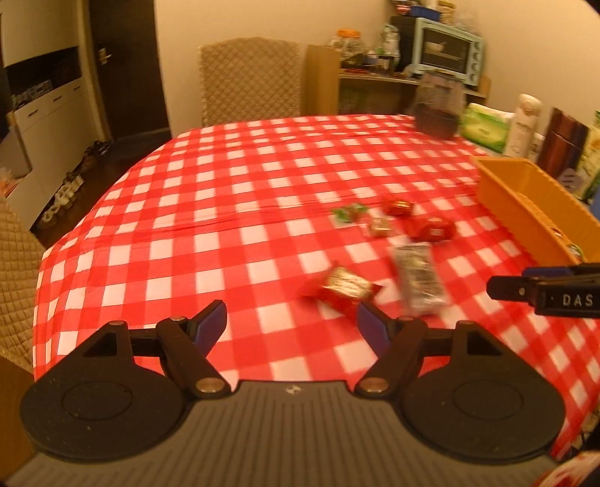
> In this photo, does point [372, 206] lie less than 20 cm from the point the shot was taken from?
nope
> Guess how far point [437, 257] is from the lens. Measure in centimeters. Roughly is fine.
29 cm
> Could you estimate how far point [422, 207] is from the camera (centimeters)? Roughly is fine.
36 cm
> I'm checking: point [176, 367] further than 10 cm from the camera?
nope
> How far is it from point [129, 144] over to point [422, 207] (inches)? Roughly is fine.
116 in
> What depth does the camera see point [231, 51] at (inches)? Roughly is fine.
37 in
